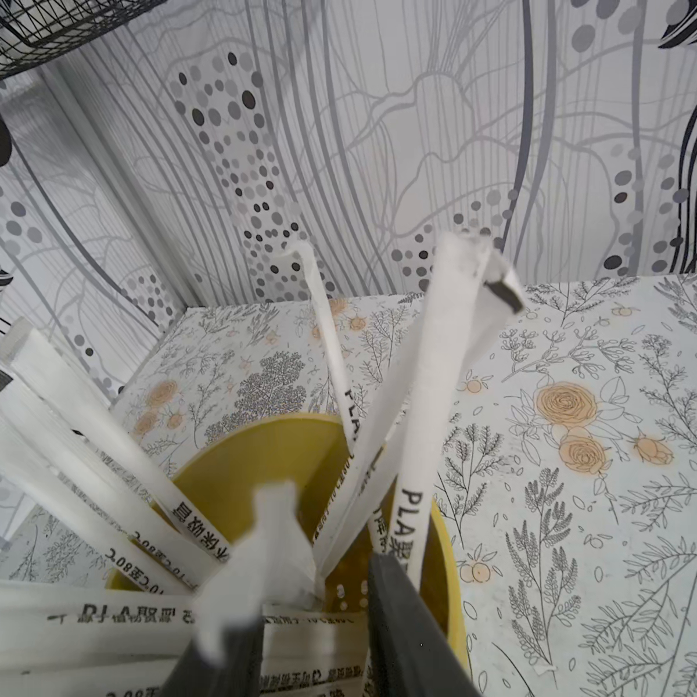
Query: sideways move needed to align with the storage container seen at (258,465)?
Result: 2.2 cm left
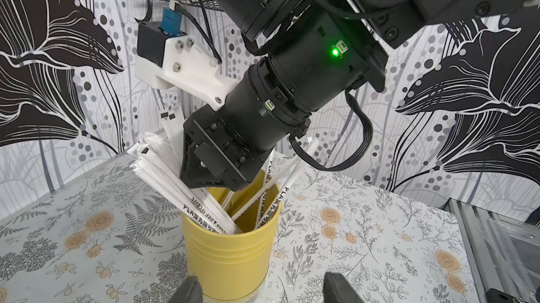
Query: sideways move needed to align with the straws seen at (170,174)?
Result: 8.3 cm left
